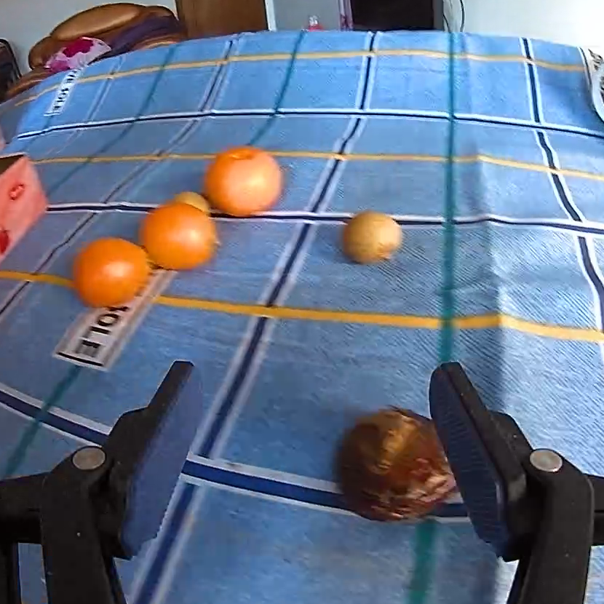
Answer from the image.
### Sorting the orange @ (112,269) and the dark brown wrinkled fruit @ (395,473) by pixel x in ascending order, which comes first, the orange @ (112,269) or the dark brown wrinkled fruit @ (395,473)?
The orange

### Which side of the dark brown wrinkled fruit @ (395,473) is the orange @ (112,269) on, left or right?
Left

